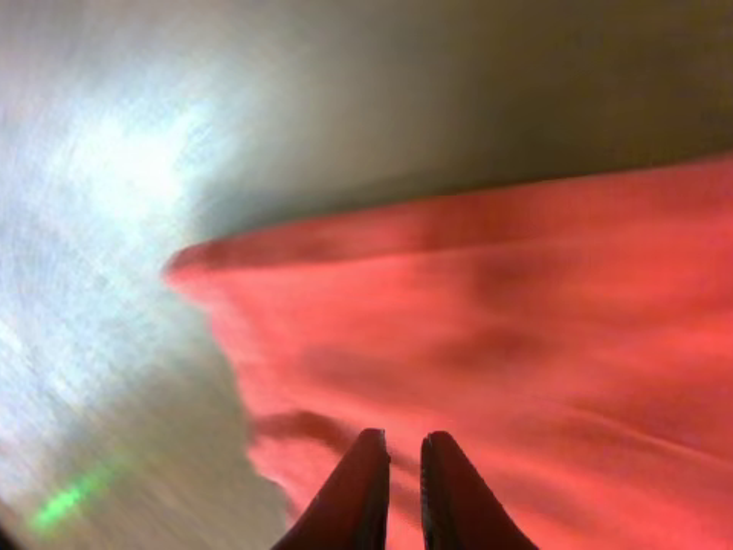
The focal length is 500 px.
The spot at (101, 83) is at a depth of 0.141 m.
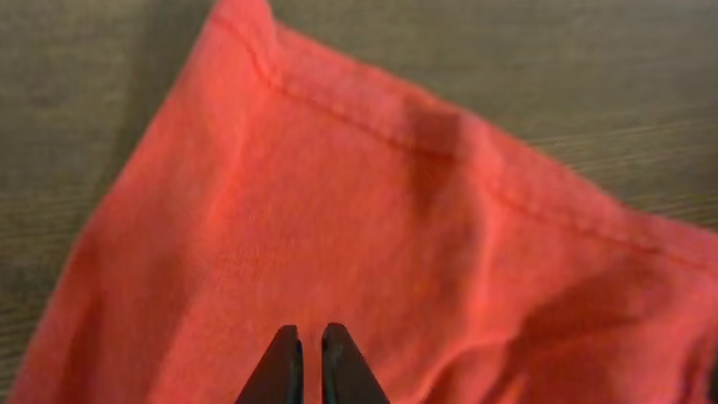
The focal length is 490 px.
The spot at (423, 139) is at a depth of 0.156 m.
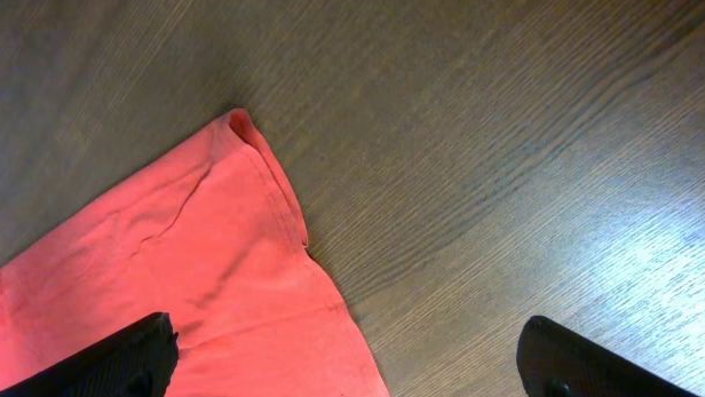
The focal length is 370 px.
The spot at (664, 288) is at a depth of 0.263 m.
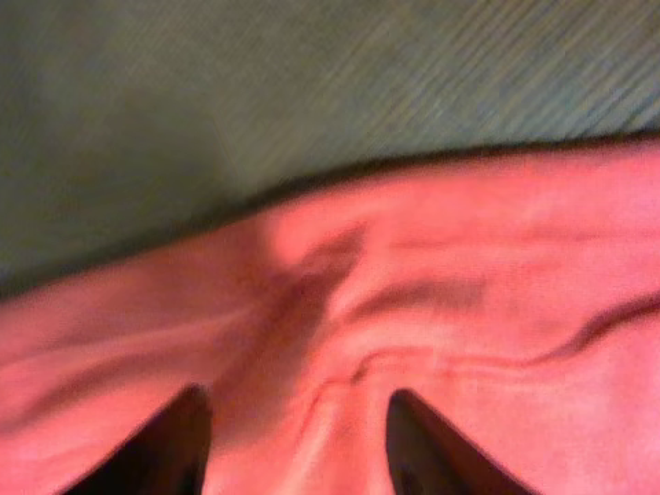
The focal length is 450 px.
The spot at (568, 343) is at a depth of 0.121 m.
